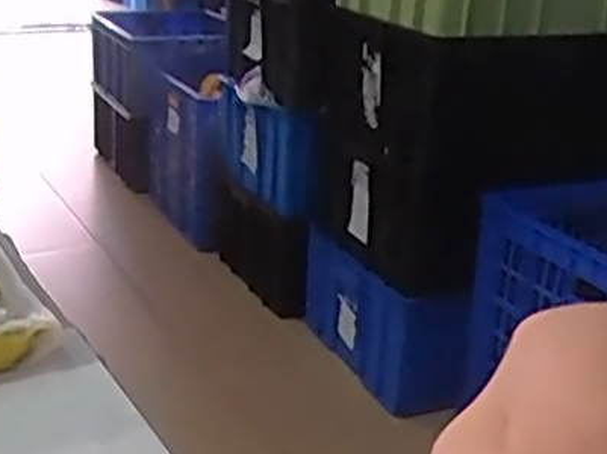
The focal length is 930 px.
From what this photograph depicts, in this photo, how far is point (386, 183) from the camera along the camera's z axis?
1.63m

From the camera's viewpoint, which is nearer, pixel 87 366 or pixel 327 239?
pixel 87 366

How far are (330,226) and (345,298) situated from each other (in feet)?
0.48

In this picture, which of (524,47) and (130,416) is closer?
(130,416)

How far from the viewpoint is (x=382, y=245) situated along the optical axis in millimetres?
1673

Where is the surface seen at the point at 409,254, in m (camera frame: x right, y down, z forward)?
(0.181, 0.048, 1.605)

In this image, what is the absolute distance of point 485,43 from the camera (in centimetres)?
149.8

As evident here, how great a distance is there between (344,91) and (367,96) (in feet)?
0.42

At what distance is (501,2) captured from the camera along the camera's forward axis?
148.6 cm

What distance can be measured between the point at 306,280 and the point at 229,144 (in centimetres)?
40.5

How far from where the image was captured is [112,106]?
2.85 metres

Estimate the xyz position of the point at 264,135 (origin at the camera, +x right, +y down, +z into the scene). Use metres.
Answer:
(-0.085, -0.199, 2.005)

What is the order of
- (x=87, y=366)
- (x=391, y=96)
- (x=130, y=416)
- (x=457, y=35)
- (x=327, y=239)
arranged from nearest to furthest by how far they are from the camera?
(x=130, y=416)
(x=87, y=366)
(x=457, y=35)
(x=391, y=96)
(x=327, y=239)

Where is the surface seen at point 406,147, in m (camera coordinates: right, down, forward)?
(0.175, -0.136, 1.588)

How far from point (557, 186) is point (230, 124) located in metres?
0.87

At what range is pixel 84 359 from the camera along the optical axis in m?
0.32

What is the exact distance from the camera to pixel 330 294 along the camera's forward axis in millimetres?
1925

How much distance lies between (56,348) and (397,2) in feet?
4.40

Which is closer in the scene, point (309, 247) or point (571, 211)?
point (571, 211)

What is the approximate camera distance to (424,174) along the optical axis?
1578 mm

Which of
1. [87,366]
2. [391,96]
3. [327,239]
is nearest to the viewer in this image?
[87,366]

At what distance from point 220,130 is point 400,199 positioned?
0.74 m

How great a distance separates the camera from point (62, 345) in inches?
12.21
